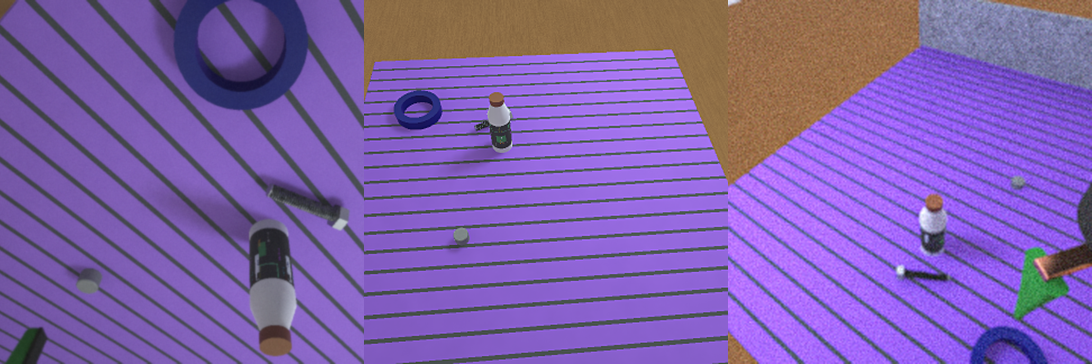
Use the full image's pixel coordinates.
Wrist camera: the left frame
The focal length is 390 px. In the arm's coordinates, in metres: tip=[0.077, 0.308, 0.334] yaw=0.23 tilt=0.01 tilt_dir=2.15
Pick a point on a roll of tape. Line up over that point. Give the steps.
Roll of tape: at (241, 90)
Where the gripper would land: (233, 55)
Error right in the picture ~ 0.008 m
Error up in the picture ~ -0.024 m
Picture right, in the arm's axes = (cos(yaw), sin(yaw)) = (cos(0.23), sin(0.23)) = (0.974, 0.228)
Picture up, in the arm's axes = (-sin(yaw), cos(yaw)) = (-0.228, 0.974)
Move = error right * picture right + error up * picture up = 0.008 * (0.974, 0.228) + (-0.024) * (-0.228, 0.974) = (0.013, -0.022) m
Goal = tip + move = (0.077, 0.308) + (0.013, -0.022) = (0.090, 0.286) m
Length of the move = sqrt(0.013**2 + (-0.022)**2) = 0.026 m
Lined up to begin with (within 0.02 m)? 0.026 >= 0.02, so no
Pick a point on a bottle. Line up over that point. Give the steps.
Bottle: at (271, 285)
Where the gripper would land: (233, 55)
Error right in the picture ~ 0.041 m
Error up in the picture ~ -0.194 m
Picture right, in the arm's axes = (cos(yaw), sin(yaw)) = (cos(0.23), sin(0.23)) = (0.974, 0.228)
Picture up, in the arm's axes = (-sin(yaw), cos(yaw)) = (-0.228, 0.974)
Move = error right * picture right + error up * picture up = 0.041 * (0.974, 0.228) + (-0.194) * (-0.228, 0.974) = (0.084, -0.180) m
Goal = tip + move = (0.077, 0.308) + (0.084, -0.180) = (0.161, 0.128) m
Length of the move = sqrt(0.084**2 + (-0.180)**2) = 0.199 m
Lined up to begin with (within 0.02 m)? 0.199 >= 0.02, so no
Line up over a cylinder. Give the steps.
Cylinder: at (89, 280)
Where the gripper would land: (233, 55)
Error right in the picture ~ -0.186 m
Error up in the picture ~ -0.288 m
Picture right, in the arm's axes = (cos(yaw), sin(yaw)) = (cos(0.23), sin(0.23)) = (0.974, 0.228)
Picture up, in the arm's axes = (-sin(yaw), cos(yaw)) = (-0.228, 0.974)
Move = error right * picture right + error up * picture up = -0.186 * (0.974, 0.228) + (-0.288) * (-0.228, 0.974) = (-0.115, -0.323) m
Goal = tip + move = (0.077, 0.308) + (-0.115, -0.323) = (-0.038, -0.015) m
Length of the move = sqrt((-0.115)**2 + (-0.323)**2) = 0.343 m
Lined up to begin with (within 0.02 m)? 0.343 >= 0.02, so no
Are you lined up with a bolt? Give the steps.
Bolt: at (311, 206)
Where the gripper would land: (233, 55)
Error right in the picture ~ 0.086 m
Error up in the picture ~ -0.159 m
Picture right, in the arm's axes = (cos(yaw), sin(yaw)) = (cos(0.23), sin(0.23)) = (0.974, 0.228)
Picture up, in the arm's axes = (-sin(yaw), cos(yaw)) = (-0.228, 0.974)
Move = error right * picture right + error up * picture up = 0.086 * (0.974, 0.228) + (-0.159) * (-0.228, 0.974) = (0.120, -0.135) m
Goal = tip + move = (0.077, 0.308) + (0.120, -0.135) = (0.197, 0.173) m
Length of the move = sqrt(0.120**2 + (-0.135)**2) = 0.181 m
Lined up (within 0.02 m)? 0.181 >= 0.02, so no
